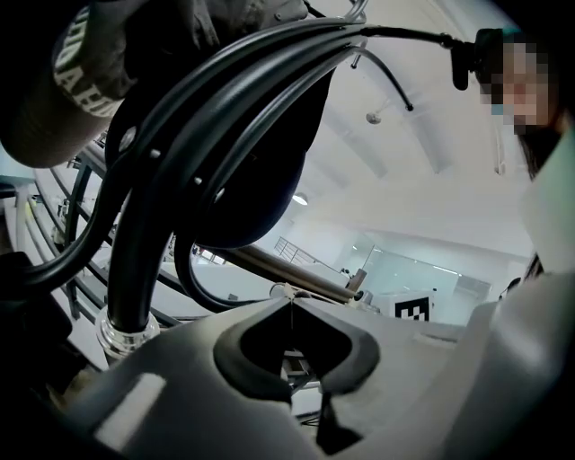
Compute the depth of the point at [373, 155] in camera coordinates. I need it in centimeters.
257.7 centimeters from the camera.

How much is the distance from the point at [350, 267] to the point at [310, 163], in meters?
Looks like 3.600 meters.

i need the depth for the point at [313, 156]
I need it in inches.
144.1 inches or so.

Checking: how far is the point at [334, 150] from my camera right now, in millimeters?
3071 millimeters.

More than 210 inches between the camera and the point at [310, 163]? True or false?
False.

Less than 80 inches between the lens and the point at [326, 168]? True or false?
False.

